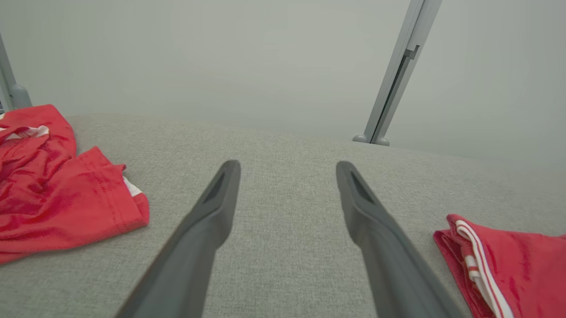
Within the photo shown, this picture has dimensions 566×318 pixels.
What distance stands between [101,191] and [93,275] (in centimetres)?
7.8

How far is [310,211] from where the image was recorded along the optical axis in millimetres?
263

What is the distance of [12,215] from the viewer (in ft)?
0.666

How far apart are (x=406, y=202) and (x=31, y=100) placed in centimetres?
98.5

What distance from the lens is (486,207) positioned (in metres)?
0.306

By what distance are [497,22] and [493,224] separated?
54.8 centimetres

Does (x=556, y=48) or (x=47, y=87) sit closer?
(x=556, y=48)

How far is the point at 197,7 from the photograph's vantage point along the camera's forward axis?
57.5 cm

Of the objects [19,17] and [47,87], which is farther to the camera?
[47,87]

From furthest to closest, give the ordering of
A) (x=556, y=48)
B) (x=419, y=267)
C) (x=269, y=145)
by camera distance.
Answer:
1. (x=556, y=48)
2. (x=269, y=145)
3. (x=419, y=267)

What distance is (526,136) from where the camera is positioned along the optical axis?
0.702 m

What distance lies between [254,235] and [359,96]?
1.801 ft

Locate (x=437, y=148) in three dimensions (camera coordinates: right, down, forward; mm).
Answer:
(465, -32, 743)

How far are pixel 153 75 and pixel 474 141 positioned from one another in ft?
3.030

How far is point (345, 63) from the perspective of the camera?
24.62 inches

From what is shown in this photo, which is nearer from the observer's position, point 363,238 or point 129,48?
point 363,238

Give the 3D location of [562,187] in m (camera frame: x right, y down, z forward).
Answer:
(0.460, 0.048, 0.381)

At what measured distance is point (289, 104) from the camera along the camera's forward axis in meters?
0.694

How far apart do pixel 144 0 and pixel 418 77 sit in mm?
683

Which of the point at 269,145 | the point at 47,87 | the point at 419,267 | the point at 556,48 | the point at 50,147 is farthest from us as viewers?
the point at 47,87

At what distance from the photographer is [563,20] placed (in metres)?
0.530

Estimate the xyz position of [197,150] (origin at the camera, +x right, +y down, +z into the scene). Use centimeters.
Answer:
(-11.0, -1.1, 33.7)

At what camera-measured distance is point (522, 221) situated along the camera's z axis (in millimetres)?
291
